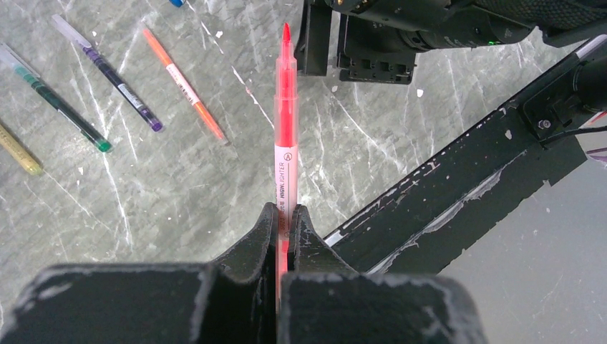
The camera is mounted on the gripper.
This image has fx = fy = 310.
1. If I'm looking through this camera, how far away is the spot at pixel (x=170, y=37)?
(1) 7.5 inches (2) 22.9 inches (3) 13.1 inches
(3)
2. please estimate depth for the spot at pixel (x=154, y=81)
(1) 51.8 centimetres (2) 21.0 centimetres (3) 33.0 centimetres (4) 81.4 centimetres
(3)
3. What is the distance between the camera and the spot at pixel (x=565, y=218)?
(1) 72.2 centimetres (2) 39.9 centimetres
(2)
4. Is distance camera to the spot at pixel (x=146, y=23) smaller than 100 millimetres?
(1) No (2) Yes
(1)
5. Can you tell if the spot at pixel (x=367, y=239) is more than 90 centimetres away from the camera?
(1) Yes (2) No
(2)
